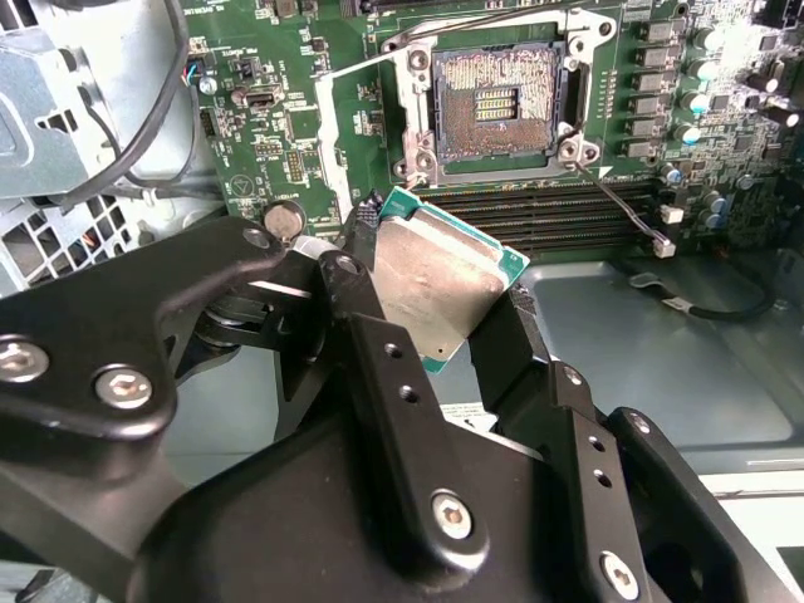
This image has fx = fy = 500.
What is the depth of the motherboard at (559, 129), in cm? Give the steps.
Actual size ≈ 28.9 cm
Endpoints: (204, 129), (795, 129)
Apparent size = 795 - 204 = 591 px
Depth = focal length · actual size / apparent size = 500 · 28.9 / 591 = 24.5 cm
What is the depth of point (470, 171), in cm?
25.2
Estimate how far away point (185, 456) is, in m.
0.20
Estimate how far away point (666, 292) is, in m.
0.26
